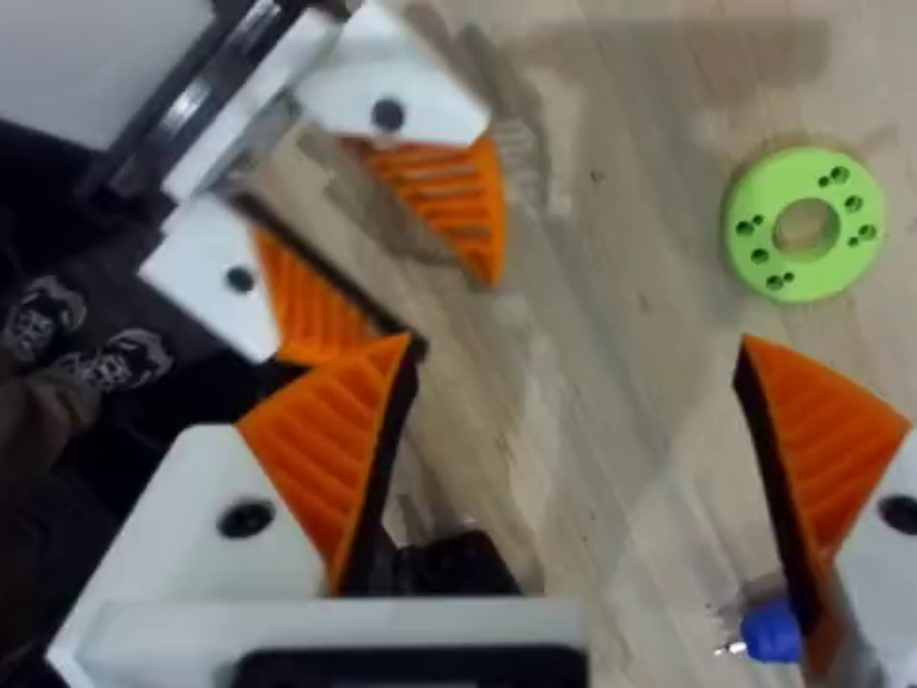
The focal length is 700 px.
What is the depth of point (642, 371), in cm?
45.5
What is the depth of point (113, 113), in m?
0.202
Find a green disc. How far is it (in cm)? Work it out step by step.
Position in the image: (795, 174)
Endpoints: (725, 224), (883, 224)
Span in pixels = 883 − 725 = 158 px
Real span ≈ 8.8 cm
Depth = focal length × real span / span in pixels = 700 × 8.8 / 158 = 39.0 cm
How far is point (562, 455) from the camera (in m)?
0.483
